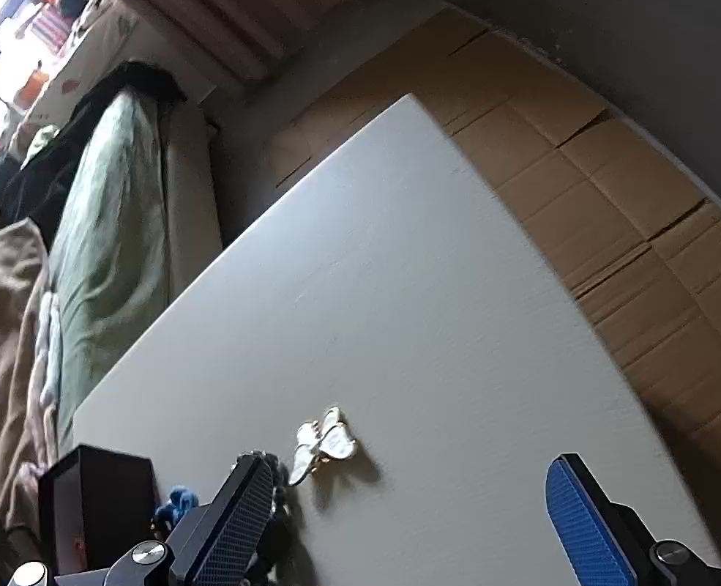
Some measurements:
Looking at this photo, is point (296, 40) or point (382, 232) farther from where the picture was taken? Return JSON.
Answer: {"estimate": "point (296, 40)"}
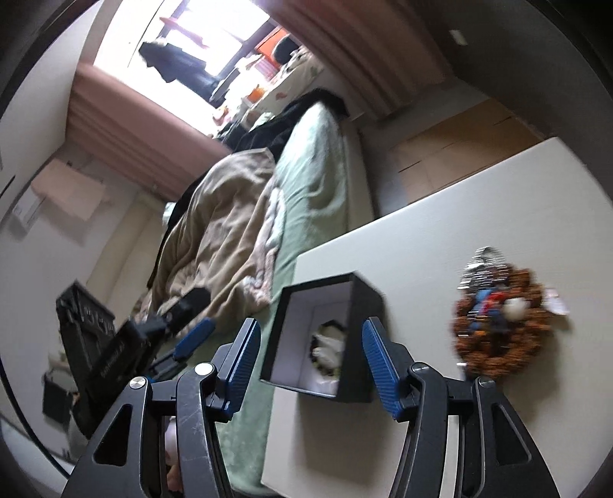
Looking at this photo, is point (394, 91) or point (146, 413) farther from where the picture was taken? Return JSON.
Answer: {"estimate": "point (394, 91)"}
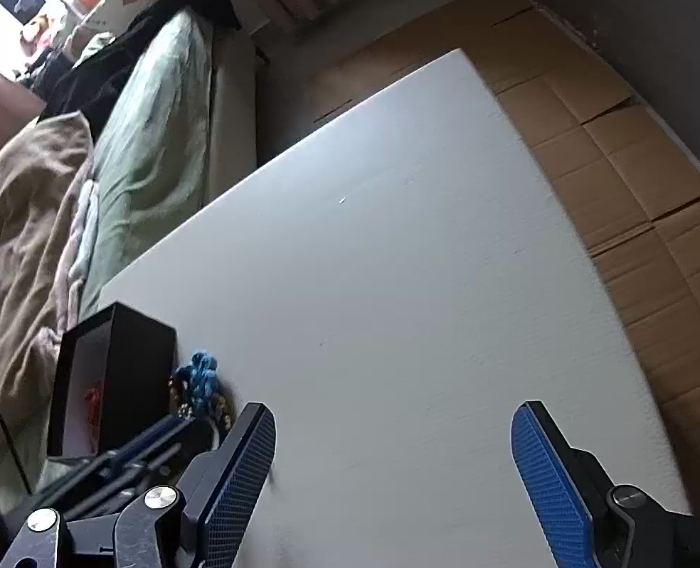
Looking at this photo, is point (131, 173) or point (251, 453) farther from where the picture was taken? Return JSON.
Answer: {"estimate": "point (131, 173)"}
